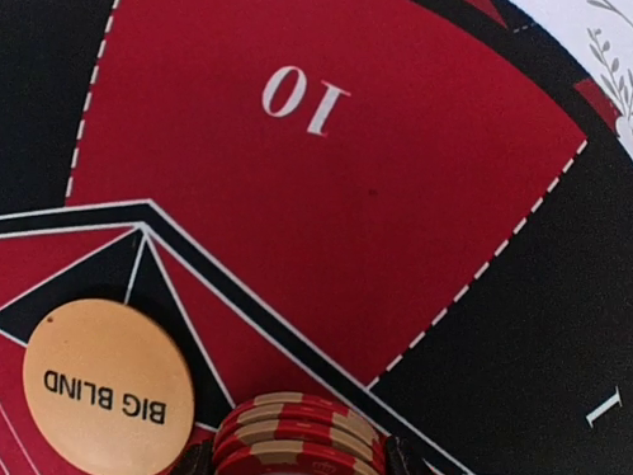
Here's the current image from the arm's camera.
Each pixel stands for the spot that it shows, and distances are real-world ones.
The Euclidean distance from point (368,123) to point (46,250) measures 9 cm.
From where the picture was taken, point (428,363) is about 10 cm away.
A straight line from point (12,409) to point (188,407) would be 6 cm long.
From where the picture was taken, point (188,407) is about 9 cm away.
The camera sees point (368,123) at a depth of 10 cm.
